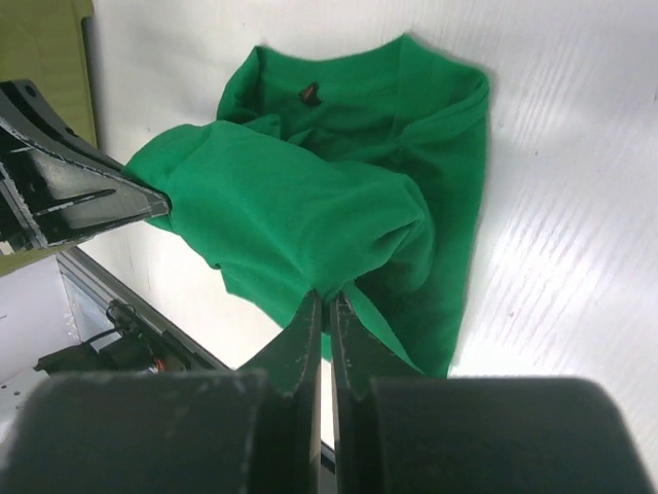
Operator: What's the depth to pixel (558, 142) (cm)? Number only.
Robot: 20.5
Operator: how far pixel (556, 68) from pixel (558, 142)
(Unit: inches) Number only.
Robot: 1.4
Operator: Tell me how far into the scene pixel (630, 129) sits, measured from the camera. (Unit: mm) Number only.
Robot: 185
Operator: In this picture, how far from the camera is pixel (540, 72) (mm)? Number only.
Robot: 198
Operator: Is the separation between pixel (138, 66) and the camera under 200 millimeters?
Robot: no
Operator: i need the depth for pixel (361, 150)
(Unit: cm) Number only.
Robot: 26.0
